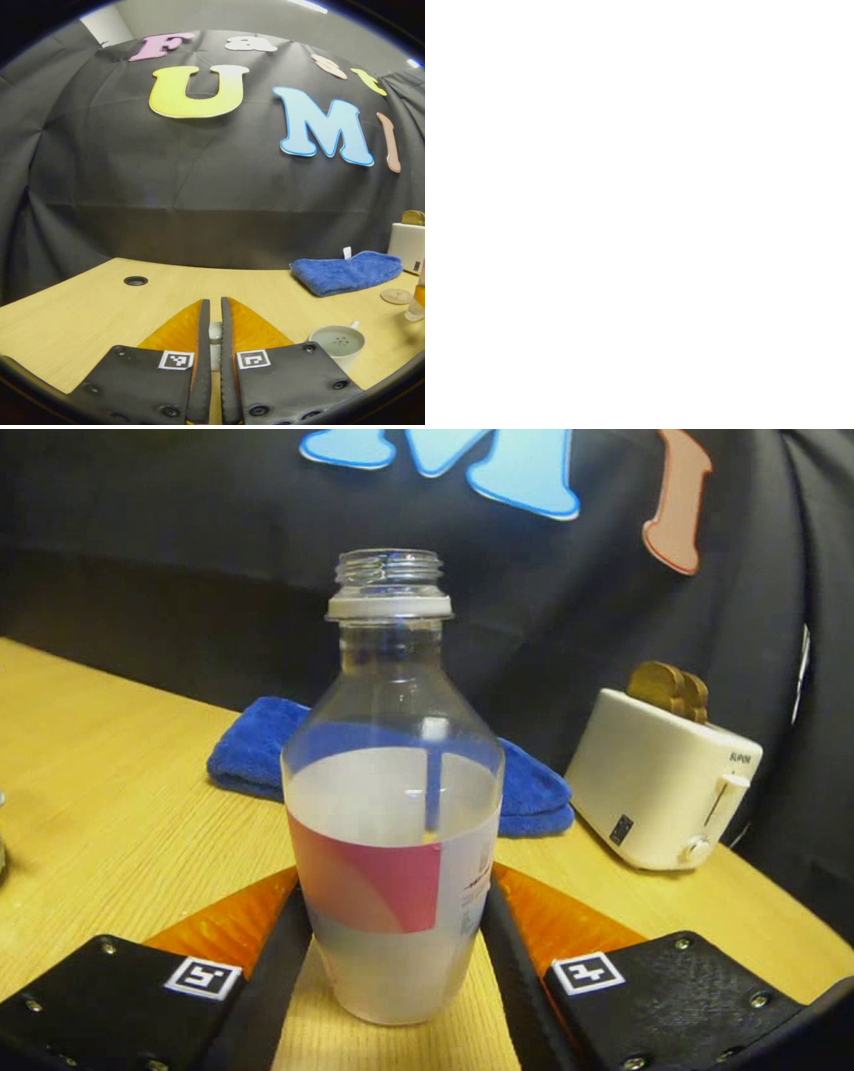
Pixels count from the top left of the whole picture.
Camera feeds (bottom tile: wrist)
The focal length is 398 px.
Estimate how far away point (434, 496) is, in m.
0.425
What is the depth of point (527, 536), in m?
0.449
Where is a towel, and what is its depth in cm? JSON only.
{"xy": [257, 747], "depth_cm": 32.8}
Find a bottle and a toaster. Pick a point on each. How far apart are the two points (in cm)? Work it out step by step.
Bottle: at (392, 797), depth ≈ 8.3 cm
Toaster: at (665, 778), depth ≈ 28.6 cm
Gap in the image plane ≈ 25.3 cm
Depth gap = 28.6 - 8.3 = 20.3 cm
Distance = sqrt(gap in the image plane^2 + depth gap^2) = sqrt(25.3^2 + 20.3^2) = 32.4 cm
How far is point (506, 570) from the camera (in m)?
0.457
